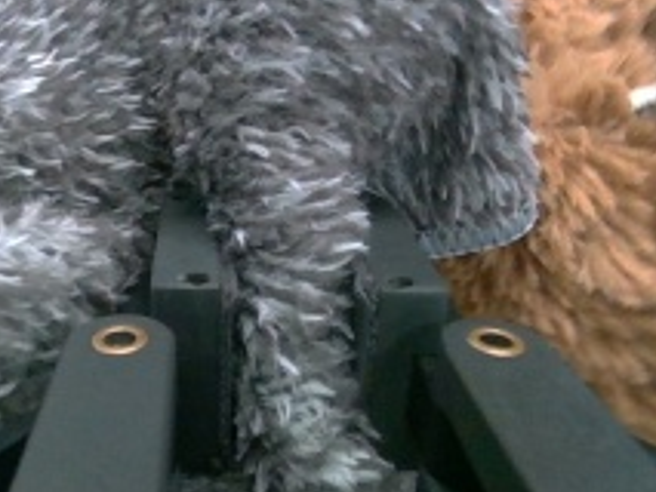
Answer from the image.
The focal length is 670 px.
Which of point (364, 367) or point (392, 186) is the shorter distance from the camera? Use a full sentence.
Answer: Of point (364, 367) and point (392, 186), the shallower in depth is point (364, 367).
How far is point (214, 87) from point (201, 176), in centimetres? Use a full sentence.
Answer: As the crow flies, point (214, 87) to point (201, 176) is 1.2 centimetres.
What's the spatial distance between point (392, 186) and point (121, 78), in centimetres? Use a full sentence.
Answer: In the real scene, point (392, 186) and point (121, 78) are separated by 4.4 centimetres, point to point.
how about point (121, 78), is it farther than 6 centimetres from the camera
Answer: Yes
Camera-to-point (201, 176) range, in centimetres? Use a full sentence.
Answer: From the lens, point (201, 176) is about 9.3 centimetres away.
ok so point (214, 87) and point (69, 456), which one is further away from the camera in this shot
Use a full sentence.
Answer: Given point (214, 87) and point (69, 456), the farther one from the lens is point (214, 87).
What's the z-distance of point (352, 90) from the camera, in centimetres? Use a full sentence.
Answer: Relative to the camera, point (352, 90) sits at a depth of 9.7 centimetres.
